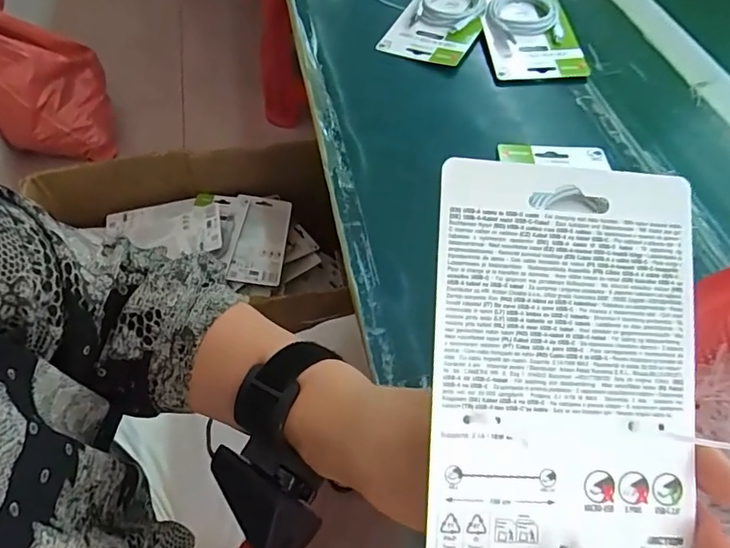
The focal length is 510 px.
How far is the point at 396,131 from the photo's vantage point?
634 mm

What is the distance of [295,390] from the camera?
0.839 ft

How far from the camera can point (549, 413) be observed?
7.74 inches

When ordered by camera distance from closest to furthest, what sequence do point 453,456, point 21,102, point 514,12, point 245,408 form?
point 453,456 < point 245,408 < point 514,12 < point 21,102

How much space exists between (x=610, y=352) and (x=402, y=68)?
0.477m

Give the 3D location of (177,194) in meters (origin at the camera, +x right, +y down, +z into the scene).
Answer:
(-0.360, -0.152, 0.962)

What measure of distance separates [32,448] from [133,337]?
0.087 metres

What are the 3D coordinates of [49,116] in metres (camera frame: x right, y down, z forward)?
(-0.868, -0.434, 1.350)

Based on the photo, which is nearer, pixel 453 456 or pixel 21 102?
pixel 453 456

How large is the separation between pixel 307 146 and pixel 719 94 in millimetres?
547

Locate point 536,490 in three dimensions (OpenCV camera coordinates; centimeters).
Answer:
(6.2, 7.8, 19.5)

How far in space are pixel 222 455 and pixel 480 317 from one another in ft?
0.590

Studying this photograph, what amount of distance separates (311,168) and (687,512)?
748 millimetres

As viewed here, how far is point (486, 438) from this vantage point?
193 mm

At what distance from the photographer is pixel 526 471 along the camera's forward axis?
195 millimetres

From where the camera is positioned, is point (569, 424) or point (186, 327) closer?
point (569, 424)

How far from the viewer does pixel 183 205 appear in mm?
916

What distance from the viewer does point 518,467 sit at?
19.4 centimetres

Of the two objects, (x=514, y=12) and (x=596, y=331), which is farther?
(x=514, y=12)

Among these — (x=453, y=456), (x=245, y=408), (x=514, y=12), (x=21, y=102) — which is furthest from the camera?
(x=21, y=102)

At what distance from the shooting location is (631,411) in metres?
0.201

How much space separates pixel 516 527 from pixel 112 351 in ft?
0.758

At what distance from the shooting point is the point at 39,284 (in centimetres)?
26.0
